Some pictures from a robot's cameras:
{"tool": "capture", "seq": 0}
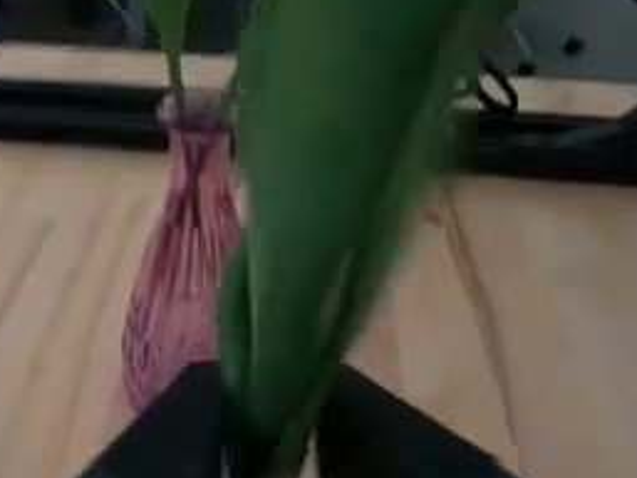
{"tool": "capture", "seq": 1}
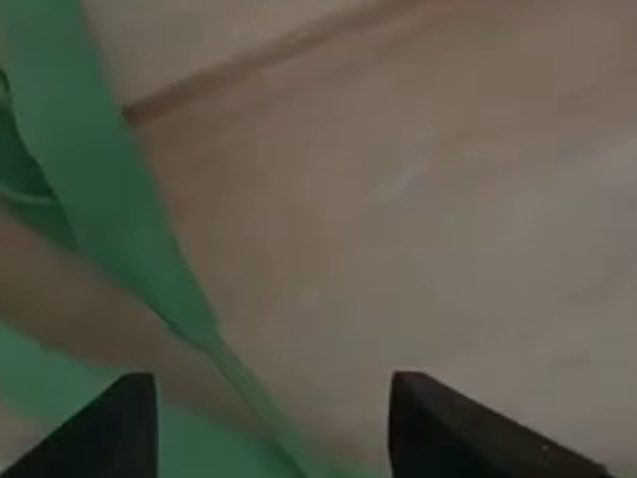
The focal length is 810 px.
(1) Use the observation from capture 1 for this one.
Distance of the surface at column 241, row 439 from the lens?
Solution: 0.172 m
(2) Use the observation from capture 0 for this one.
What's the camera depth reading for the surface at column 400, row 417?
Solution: 0.088 m
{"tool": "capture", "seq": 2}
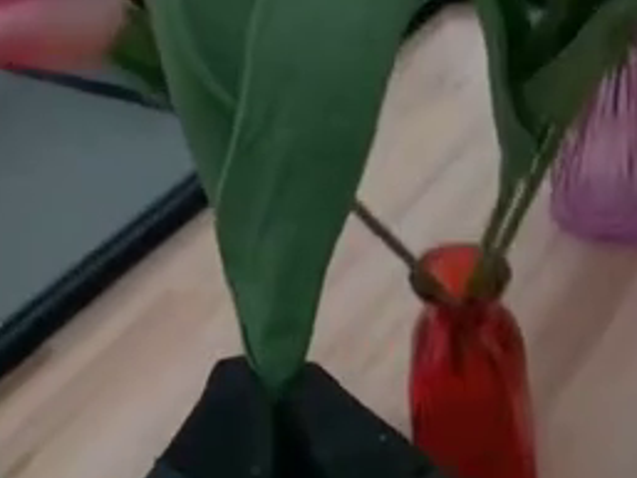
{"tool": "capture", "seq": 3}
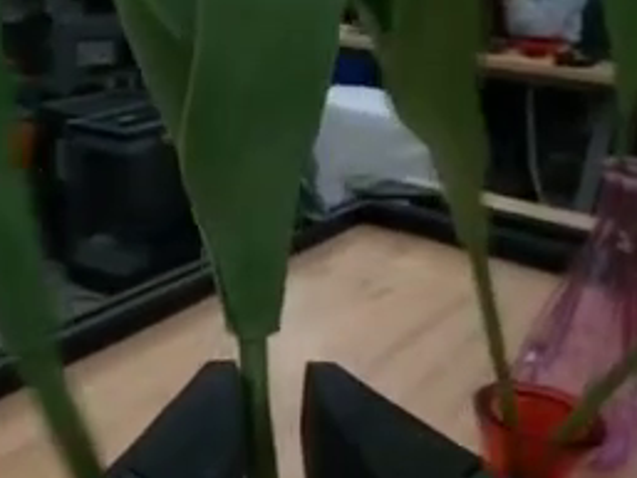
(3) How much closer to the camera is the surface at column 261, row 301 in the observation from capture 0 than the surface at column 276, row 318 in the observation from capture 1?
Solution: 0.079 m
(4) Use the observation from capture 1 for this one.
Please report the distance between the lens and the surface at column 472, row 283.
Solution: 0.179 m
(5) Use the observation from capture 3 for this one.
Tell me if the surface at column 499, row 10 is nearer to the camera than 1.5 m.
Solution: no
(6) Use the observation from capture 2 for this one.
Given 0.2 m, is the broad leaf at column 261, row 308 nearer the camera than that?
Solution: yes
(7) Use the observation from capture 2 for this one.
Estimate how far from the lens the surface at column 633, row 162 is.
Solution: 0.457 m
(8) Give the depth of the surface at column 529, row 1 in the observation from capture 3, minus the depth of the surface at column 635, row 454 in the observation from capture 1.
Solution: 2.899 m
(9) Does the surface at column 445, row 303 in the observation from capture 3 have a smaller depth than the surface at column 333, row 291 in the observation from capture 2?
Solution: no
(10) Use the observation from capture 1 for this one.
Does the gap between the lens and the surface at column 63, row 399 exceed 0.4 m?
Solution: no
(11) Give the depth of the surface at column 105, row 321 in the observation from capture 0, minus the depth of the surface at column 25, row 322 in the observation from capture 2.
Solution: -0.065 m
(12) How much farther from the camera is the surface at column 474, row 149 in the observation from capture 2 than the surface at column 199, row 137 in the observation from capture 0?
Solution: 0.269 m
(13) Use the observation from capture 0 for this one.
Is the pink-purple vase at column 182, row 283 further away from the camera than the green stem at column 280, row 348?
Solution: yes
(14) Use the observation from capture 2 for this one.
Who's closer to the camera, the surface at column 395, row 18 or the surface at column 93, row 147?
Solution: the surface at column 395, row 18
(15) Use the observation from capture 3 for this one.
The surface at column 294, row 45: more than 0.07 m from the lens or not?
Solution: yes
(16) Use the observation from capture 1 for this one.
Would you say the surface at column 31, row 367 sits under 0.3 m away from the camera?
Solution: yes
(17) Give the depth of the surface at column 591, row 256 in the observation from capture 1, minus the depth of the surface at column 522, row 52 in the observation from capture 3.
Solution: -2.688 m
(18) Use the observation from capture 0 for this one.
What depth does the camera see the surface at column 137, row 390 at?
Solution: 0.360 m
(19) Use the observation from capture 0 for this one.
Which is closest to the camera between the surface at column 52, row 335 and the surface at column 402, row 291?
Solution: the surface at column 52, row 335
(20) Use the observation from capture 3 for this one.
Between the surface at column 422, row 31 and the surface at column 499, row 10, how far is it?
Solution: 3.083 m
